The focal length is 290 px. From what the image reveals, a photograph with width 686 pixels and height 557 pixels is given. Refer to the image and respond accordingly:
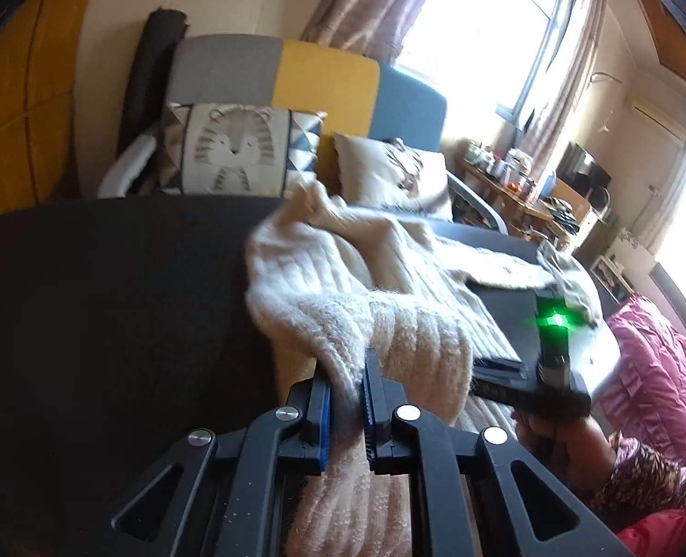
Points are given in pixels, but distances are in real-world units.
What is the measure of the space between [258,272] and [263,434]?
0.239 m

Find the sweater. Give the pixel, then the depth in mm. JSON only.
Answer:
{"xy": [394, 272], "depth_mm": 336}

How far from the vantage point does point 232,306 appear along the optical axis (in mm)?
290

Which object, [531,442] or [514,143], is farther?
[514,143]

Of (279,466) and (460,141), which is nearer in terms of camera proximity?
(279,466)

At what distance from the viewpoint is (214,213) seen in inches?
16.09

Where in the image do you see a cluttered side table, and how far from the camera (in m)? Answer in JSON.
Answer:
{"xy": [524, 193], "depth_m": 1.298}

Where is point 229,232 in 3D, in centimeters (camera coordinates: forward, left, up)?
(38.4, 16.2, 6.6)

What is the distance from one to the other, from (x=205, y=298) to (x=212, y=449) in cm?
25.5

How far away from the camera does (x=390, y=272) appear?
33.8cm

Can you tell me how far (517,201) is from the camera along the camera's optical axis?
47.45 inches

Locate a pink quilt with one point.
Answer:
[659,383]

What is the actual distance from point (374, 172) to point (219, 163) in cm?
49.4

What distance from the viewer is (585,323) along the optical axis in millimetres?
503

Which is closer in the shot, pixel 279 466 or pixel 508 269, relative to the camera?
pixel 279 466

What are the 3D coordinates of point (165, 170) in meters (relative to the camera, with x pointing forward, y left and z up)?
(0.689, 0.529, 0.324)

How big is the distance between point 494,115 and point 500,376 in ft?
6.079

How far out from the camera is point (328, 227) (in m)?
0.382

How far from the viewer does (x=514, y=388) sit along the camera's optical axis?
172mm

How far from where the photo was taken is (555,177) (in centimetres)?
172.9
